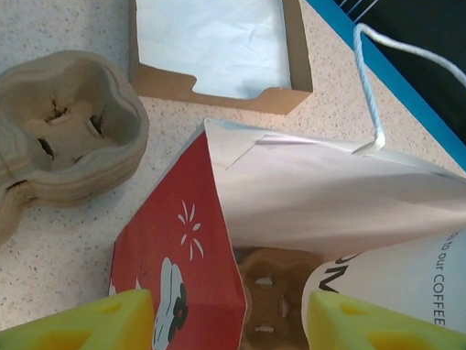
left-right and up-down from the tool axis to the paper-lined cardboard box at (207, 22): left: 31 millimeters, up: 44 millimeters
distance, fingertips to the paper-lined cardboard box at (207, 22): 413 millimeters
